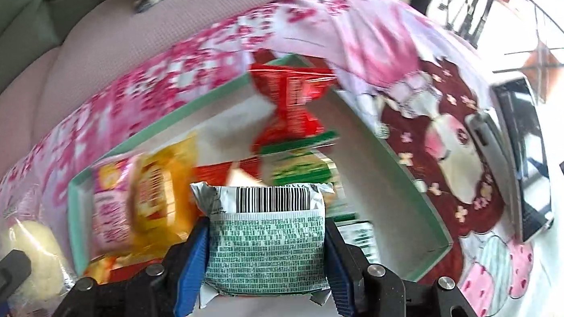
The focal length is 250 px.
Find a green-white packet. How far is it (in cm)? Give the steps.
Position in the image: (268, 234)
Edge pixels: (209, 238), (323, 239)
Size in the image = √((323 − 209)² + (239 − 238)²) = 114 px
True size ≈ 5.0 cm
Depth = focal length × true size / size in the image = 250 × 5.0 / 114 = 11.0 cm
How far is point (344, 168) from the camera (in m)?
0.203
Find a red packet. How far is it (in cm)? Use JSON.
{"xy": [290, 88], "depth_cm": 18.8}
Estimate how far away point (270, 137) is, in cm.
20.5
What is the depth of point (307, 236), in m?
0.104
